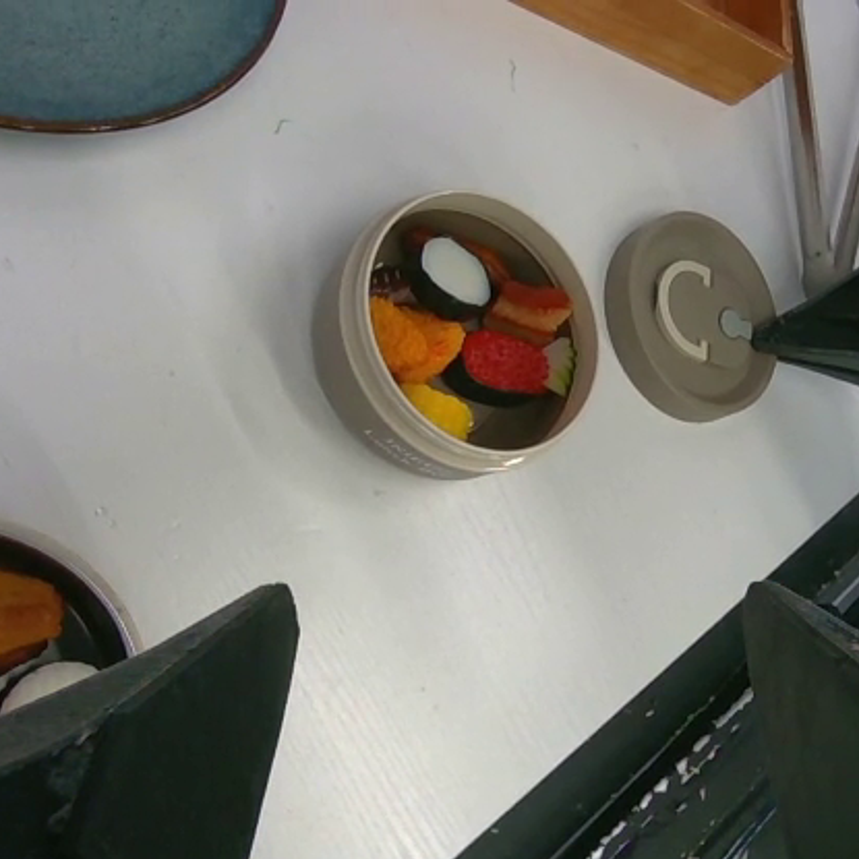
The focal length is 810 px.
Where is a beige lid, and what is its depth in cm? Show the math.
Position in the image: (688, 290)
Edge pixels: (646, 227), (738, 410)
Apparent size = √((738 - 646)² + (410 - 227)²) = 205 px
True size ≈ 11.1 cm
Depth = focal length · true size / apparent size = 810 · 11.1 / 205 = 43.9 cm
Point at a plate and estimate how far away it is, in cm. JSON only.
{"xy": [7, 63], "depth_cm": 27.2}
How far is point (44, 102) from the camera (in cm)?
27.2
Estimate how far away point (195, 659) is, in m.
0.105
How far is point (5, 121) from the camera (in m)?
0.255
